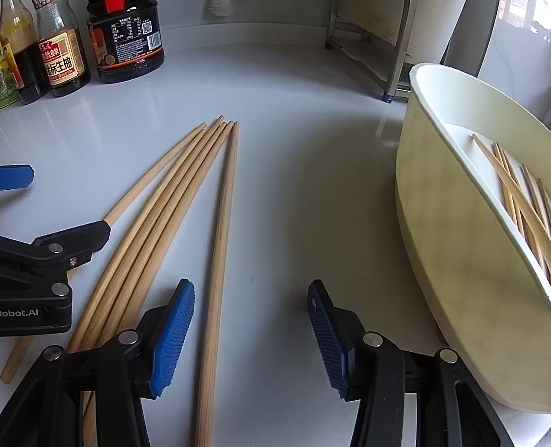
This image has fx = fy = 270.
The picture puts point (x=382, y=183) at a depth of 7.3 inches.
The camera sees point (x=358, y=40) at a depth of 15.4 inches.
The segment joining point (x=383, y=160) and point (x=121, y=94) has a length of 11.7 inches.
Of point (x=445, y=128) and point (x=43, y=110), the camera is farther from point (x=43, y=110).
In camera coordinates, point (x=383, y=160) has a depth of 8.0 inches.
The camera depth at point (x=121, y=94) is 10.0 inches.
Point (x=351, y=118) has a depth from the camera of 9.4 inches.
